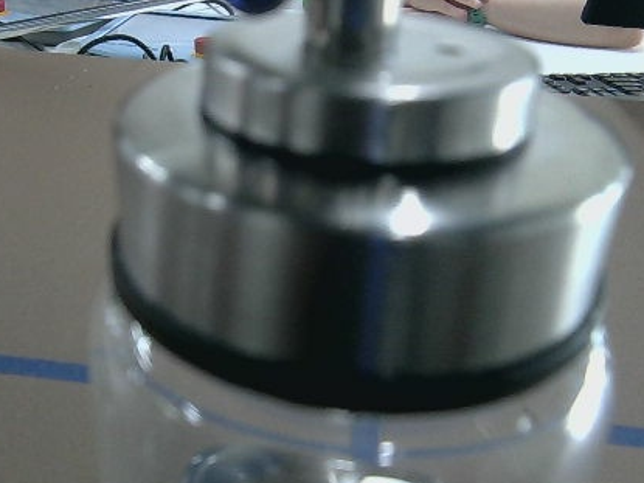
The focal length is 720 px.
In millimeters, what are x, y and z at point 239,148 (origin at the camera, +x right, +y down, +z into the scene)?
(-12, -14, 105)

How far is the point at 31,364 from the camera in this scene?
275 millimetres

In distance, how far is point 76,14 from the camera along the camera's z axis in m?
0.92

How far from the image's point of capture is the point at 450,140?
110mm

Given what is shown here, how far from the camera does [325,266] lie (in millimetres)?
102

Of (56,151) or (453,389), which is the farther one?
(56,151)

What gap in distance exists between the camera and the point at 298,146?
10.1 cm

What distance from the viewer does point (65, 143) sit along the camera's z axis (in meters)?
0.45

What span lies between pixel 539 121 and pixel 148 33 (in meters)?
0.82

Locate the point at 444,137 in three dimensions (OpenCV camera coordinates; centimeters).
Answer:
(1.8, -1.6, 10.9)

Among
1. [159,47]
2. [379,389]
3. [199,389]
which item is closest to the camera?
[379,389]

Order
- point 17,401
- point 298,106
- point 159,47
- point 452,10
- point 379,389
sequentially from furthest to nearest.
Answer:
point 452,10 → point 159,47 → point 17,401 → point 379,389 → point 298,106

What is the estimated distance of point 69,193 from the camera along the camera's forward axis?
0.40 meters

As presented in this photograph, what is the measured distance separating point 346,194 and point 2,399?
0.682 ft

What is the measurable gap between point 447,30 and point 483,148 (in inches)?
0.82

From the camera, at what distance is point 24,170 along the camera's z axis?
1.364 feet

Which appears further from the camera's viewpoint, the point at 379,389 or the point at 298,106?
the point at 379,389

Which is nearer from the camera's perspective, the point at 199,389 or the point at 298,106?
the point at 298,106

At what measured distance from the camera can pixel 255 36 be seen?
0.11 metres

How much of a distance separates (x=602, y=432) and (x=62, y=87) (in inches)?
17.57

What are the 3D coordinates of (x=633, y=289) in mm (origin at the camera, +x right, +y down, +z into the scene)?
(152, 23, 369)

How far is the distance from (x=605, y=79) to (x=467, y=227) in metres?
0.94
